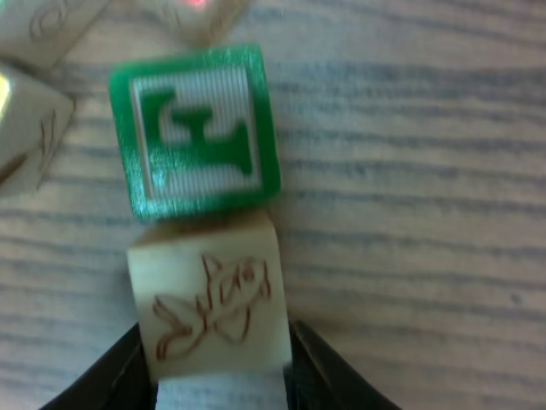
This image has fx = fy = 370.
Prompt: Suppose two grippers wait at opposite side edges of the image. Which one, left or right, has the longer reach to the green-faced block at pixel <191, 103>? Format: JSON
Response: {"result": "right"}

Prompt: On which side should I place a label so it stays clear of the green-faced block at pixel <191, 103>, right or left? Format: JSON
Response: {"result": "right"}

